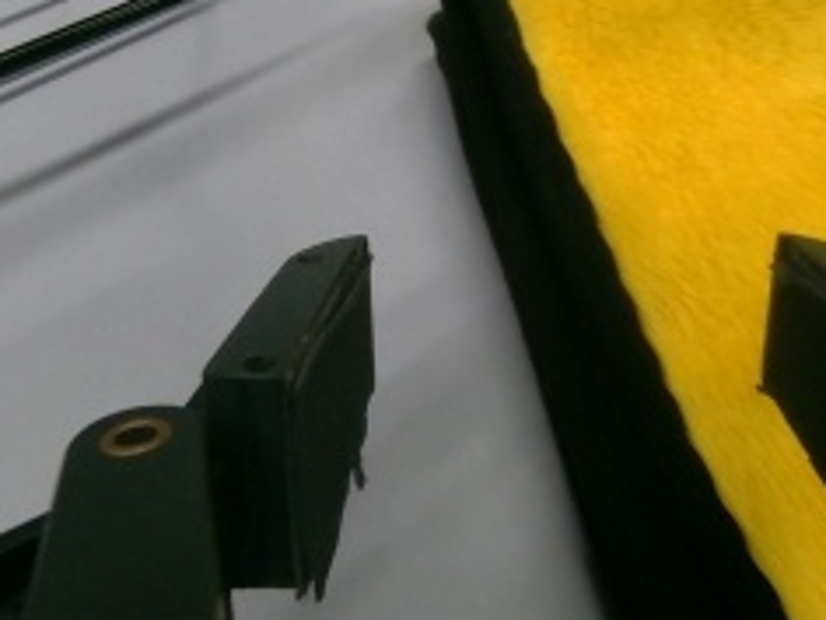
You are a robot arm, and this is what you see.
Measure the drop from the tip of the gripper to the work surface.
1.4 inches
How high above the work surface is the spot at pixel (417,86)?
0.0 inches
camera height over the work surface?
5.5 inches
